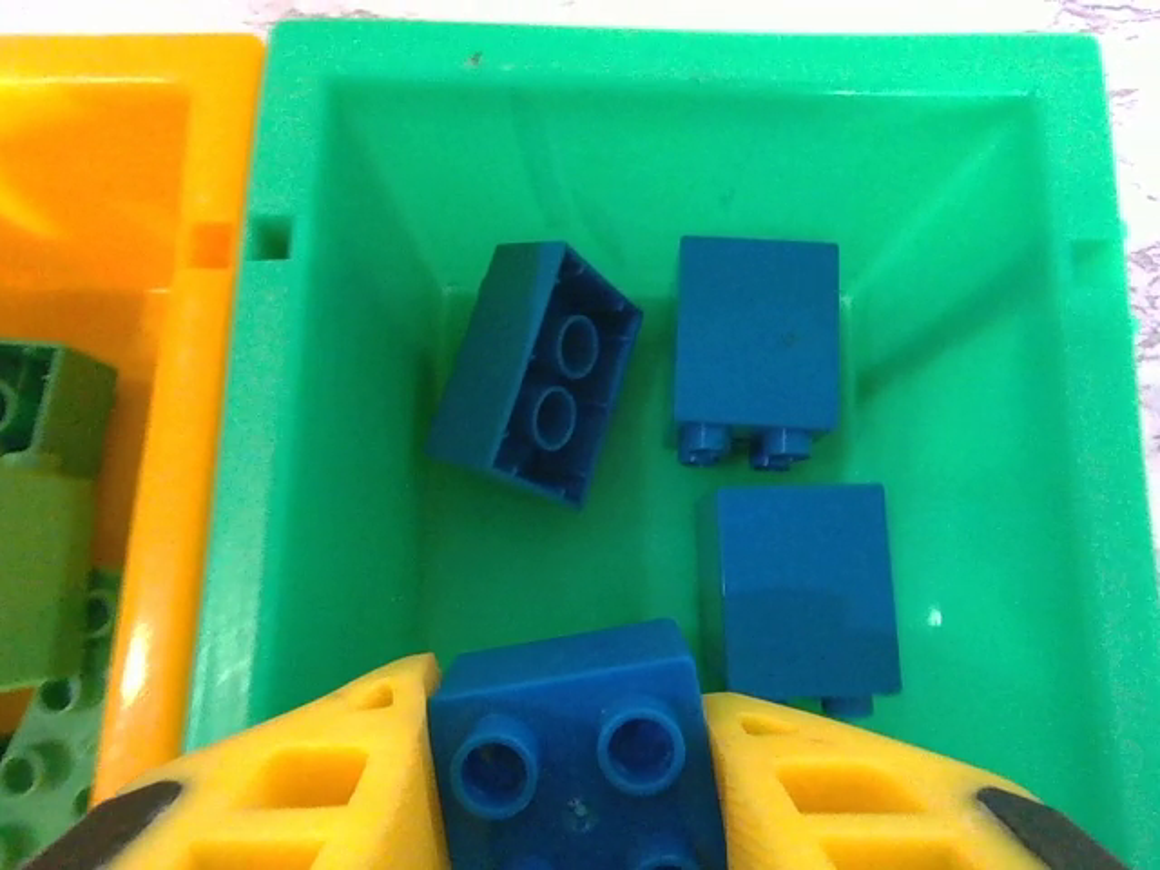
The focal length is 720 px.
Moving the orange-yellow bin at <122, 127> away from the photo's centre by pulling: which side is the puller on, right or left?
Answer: left
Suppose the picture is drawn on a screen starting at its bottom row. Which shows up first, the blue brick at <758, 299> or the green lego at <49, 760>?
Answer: the green lego
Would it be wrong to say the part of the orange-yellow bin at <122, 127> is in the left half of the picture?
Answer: no
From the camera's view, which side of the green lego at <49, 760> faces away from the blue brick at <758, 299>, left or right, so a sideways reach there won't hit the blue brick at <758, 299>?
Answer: left
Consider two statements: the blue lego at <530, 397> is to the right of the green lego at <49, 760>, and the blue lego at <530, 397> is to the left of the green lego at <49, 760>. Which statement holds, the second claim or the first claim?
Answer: the first claim
